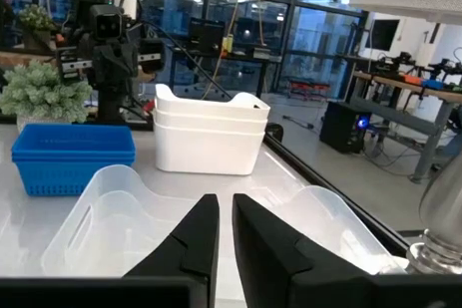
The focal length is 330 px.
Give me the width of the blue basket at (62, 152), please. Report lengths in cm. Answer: 14.7 centimeters
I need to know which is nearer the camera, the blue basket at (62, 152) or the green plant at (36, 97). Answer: the blue basket
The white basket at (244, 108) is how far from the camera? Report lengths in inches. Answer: 20.9 inches
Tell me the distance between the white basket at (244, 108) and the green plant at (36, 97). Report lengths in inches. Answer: 13.4 inches
